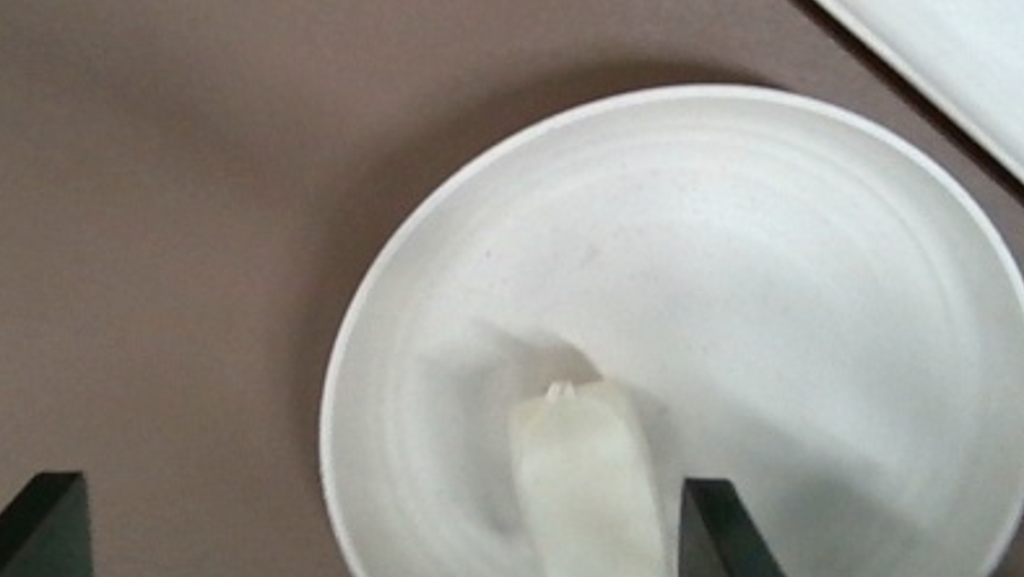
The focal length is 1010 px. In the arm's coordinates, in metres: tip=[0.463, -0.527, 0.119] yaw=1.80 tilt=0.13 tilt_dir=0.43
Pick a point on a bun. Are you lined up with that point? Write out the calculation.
Bun: pixel (593, 505)
Spot straight below the gripper: (399, 297)
Gap right in the image: about 0.050 m
Gap up in the image: about -0.054 m
Image right, in the arm's axes = (cos(yaw), sin(yaw)) = (cos(1.80), sin(1.80)) = (-0.227, 0.974)
Image up, in the arm's axes = (-sin(yaw), cos(yaw)) = (-0.974, -0.227)
Move = gap right * image right + gap up * image up = 0.050 * (-0.227, 0.974) + (-0.054) * (-0.974, -0.227) = (0.041, 0.061) m
Target = tip + move = (0.463, -0.527) + (0.041, 0.061) = (0.504, -0.466) m
Length of the move = sqrt(0.041^2 + 0.061^2) = 0.073 m
Lined up (within 0.02 m)? 0.073 >= 0.02, so no
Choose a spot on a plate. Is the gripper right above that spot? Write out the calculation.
Plate: pixel (830, 305)
Spot straight below the gripper: (399, 297)
Gap right in the image: about 0.124 m
Gap up in the image: about -0.010 m
Image right, in the arm's axes = (cos(yaw), sin(yaw)) = (cos(1.80), sin(1.80)) = (-0.227, 0.974)
Image up, in the arm's axes = (-sin(yaw), cos(yaw)) = (-0.974, -0.227)
Move = gap right * image right + gap up * image up = 0.124 * (-0.227, 0.974) + (-0.010) * (-0.974, -0.227) = (-0.018, 0.123) m
Target = tip + move = (0.463, -0.527) + (-0.018, 0.123) = (0.445, -0.404) m
Length of the move = sqrt((-0.018)^2 + 0.123^2) = 0.124 m
Lined up (within 0.02 m)? 0.124 >= 0.02, so no
